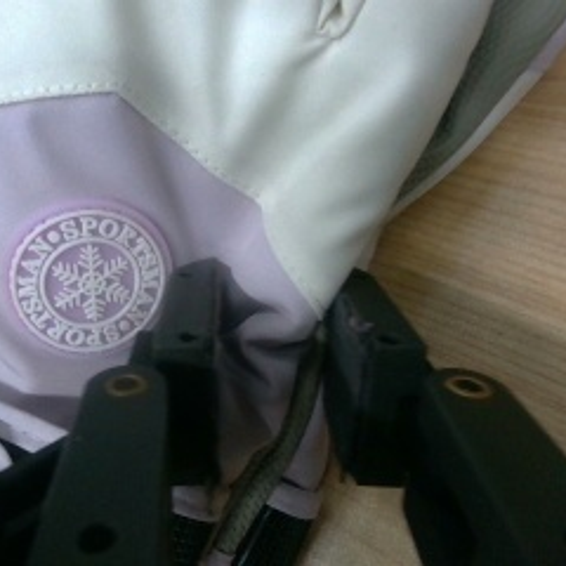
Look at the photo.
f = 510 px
A gripper closing on the snowflake badge needs an opening of about 2.8 cm.
